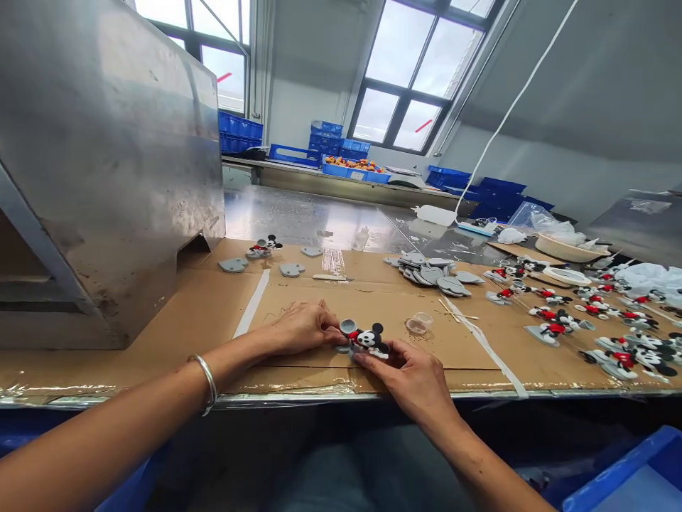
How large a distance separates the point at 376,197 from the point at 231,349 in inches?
51.68

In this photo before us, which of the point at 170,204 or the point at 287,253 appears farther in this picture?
the point at 287,253

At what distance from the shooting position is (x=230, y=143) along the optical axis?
3.732 ft

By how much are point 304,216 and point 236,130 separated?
2.851 ft

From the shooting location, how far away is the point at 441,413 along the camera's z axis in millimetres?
216

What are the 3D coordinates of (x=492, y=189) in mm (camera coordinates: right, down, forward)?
(2271, -1322, 3379)

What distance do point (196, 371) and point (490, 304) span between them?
0.542 m

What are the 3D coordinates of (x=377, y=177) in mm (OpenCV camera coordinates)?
(198, -567, 1221)

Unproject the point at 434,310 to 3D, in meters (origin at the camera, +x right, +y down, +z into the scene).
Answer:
(0.177, 0.137, 0.425)

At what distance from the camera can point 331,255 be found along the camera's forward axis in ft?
1.877

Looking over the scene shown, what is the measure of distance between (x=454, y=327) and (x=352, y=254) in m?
0.315

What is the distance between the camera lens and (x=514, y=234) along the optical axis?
1.000 meters

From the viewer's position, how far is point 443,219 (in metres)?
1.071

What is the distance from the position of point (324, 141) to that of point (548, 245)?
8.370ft

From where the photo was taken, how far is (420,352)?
25.4 cm

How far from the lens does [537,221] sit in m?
1.070

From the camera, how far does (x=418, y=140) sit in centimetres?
307.8

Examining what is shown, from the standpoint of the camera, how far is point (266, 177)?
127.4 cm

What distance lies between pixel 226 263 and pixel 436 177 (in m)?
3.414
